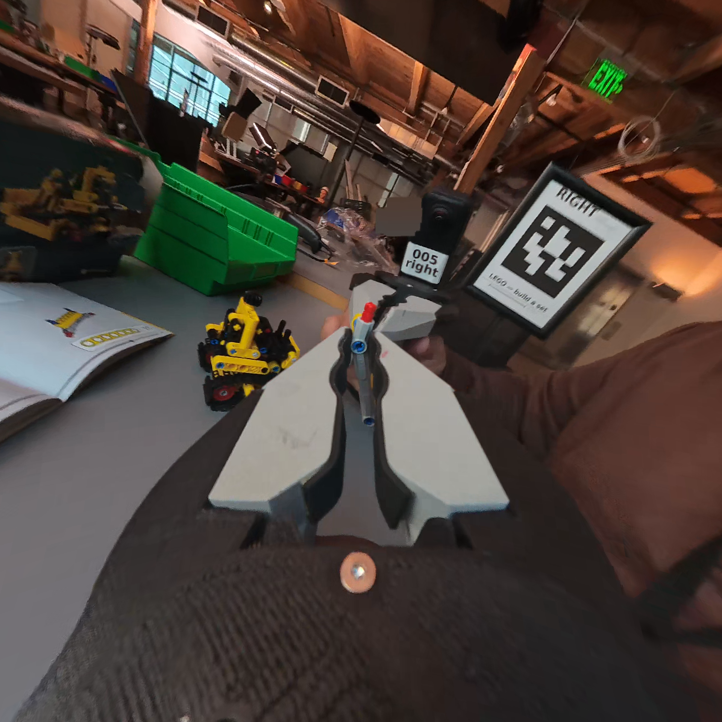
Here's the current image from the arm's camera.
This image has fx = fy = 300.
How far away does the spot at (139, 464) sit from the point where this was shot?
(a) 16.6 centimetres (b) 32.5 centimetres (c) 63.5 centimetres (d) 8.5 centimetres
Answer: (a)
How far away does the grey beam at (362, 375) sit from the point where this was shot?
(a) 2.9 centimetres (b) 6.3 centimetres (c) 13.9 centimetres
Answer: (c)
How far away does the spot at (98, 492) sit from the point where this was shot?
(a) 30.7 centimetres (b) 14.6 centimetres (c) 21.2 centimetres (d) 10.1 centimetres
Answer: (b)
How far away does the spot at (413, 480) sit from the point where this was shot?
(a) 6.8 centimetres (b) 11.8 centimetres
Answer: (a)
How far away does the spot at (707, 244) sit from the point where this was shot?
(a) 402.2 centimetres (b) 209.8 centimetres
Answer: (a)
